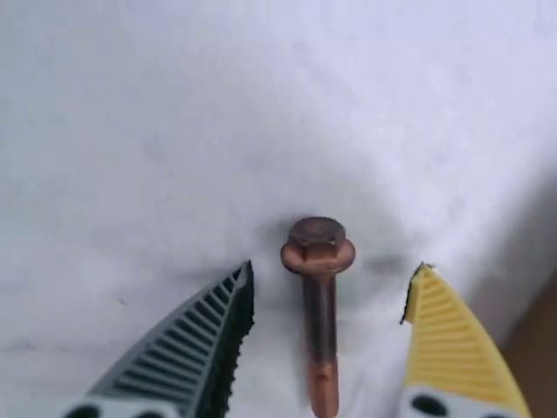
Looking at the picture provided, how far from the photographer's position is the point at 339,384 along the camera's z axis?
0.144 m

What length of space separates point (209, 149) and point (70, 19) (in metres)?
0.046

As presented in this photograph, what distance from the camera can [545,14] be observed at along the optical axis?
4.37 inches

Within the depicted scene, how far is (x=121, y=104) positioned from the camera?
0.105m

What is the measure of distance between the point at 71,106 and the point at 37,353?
7.8 centimetres

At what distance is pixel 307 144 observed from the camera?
115 mm

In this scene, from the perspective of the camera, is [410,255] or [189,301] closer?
[189,301]

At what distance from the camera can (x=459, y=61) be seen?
11.3 centimetres

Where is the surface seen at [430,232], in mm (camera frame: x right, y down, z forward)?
(49, 7, 129)

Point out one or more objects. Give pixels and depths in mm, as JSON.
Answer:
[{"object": "bare copper bolt", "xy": [319, 306], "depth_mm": 117}]

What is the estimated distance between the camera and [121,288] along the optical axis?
12.1 centimetres

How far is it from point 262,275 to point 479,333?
0.063 m

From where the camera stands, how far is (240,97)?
0.357ft

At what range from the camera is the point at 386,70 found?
112 mm

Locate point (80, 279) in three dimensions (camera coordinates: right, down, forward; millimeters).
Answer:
(-60, 21, 118)

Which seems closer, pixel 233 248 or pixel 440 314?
pixel 440 314
